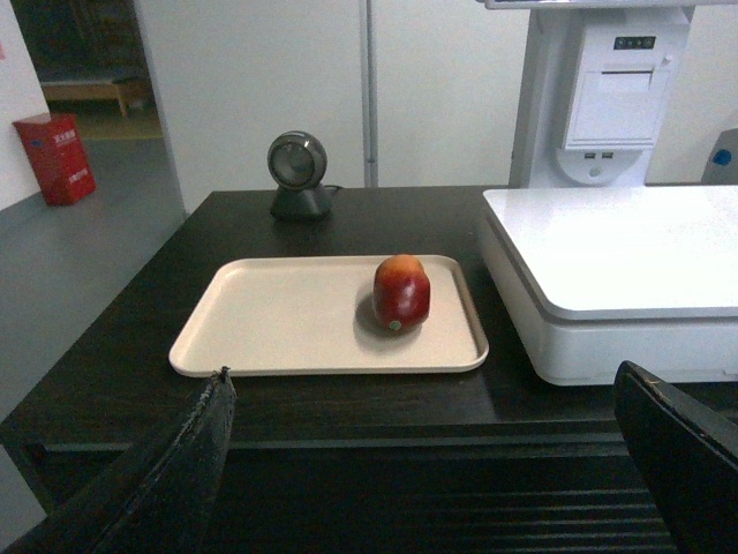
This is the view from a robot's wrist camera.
Prompt: By how much does the camera's distance to the surface at column 486, row 304 exceed its distance to the surface at column 132, row 391, in m? Digits only.
Response: 0.103

Prompt: By how much does the camera's distance to the surface at column 408, row 504 exceed its distance to the surface at column 685, row 398, in m? Digits only.
Response: 0.323

Prompt: By how much does the camera's distance to the surface at column 317, row 200 exceed its distance to the surface at column 272, row 501, in m? Digits only.
Response: 0.347

Prompt: Tell me the distance from the viewpoint to the surface at column 59, row 485. I need it in m. Digits only.
Response: 0.410

